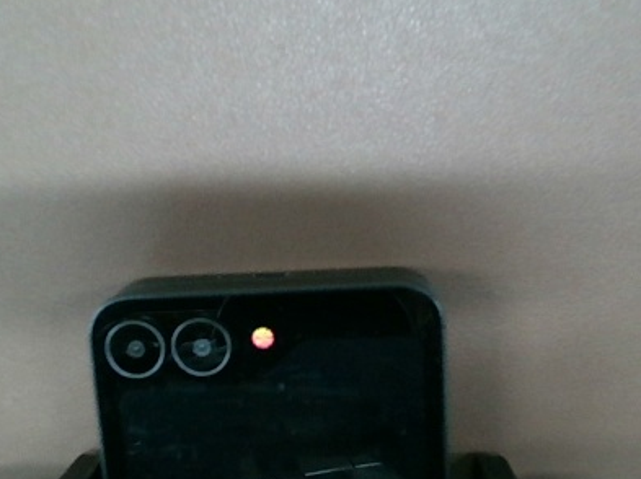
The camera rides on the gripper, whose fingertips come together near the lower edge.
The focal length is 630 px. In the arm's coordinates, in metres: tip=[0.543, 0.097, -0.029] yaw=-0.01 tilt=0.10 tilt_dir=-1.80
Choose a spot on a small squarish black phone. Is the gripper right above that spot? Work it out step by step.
Small squarish black phone: pixel (271, 445)
Where the gripper would land: (293, 472)
Error right in the picture ≈ -0.001 m
Error up in the picture ≈ 0.027 m
Picture right, in the arm's axes = (cos(yaw), sin(yaw)) = (cos(-0.01), sin(-0.01)) = (1.000, -0.010)
Picture up, in the arm's axes = (-sin(yaw), cos(yaw)) = (0.010, 1.000)
Move = error right · picture right + error up · picture up = -0.001 · (1.000, -0.010) + 0.027 · (0.010, 1.000) = (-0.001, 0.027) m
New position = tip + move = (0.543, 0.097) + (-0.001, 0.027) = (0.542, 0.124) m
Distance to move = √((-0.001)² + 0.027²) = 0.027 m
Lined up (within 0.02 m)? 0.027 ≥ 0.02, so no
